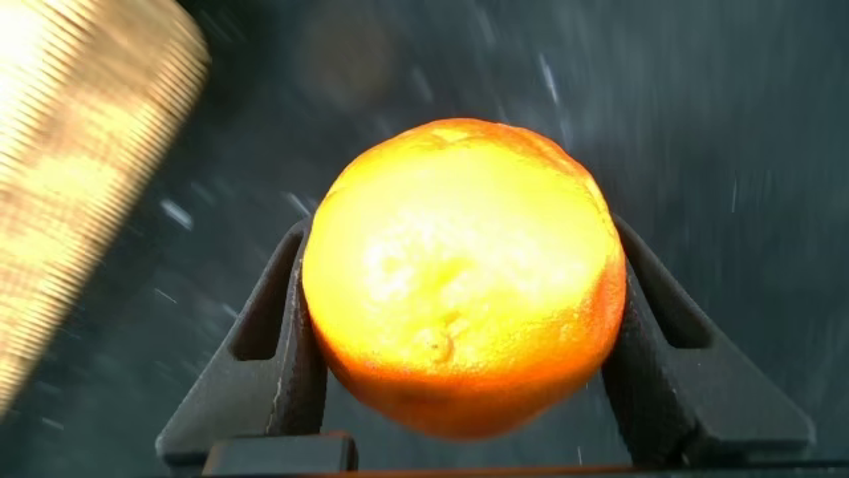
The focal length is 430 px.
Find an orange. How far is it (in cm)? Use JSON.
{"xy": [464, 256], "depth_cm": 7.4}
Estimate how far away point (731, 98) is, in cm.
18.3
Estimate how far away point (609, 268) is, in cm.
8.1
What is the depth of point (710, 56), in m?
0.182
